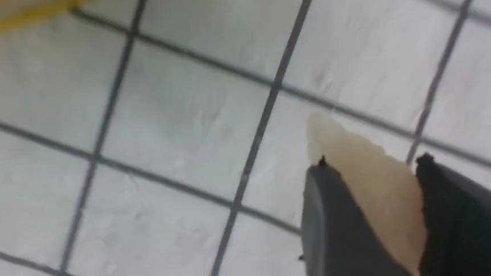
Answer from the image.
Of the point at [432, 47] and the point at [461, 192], the point at [461, 192] is higher.
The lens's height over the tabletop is 17.7 centimetres.
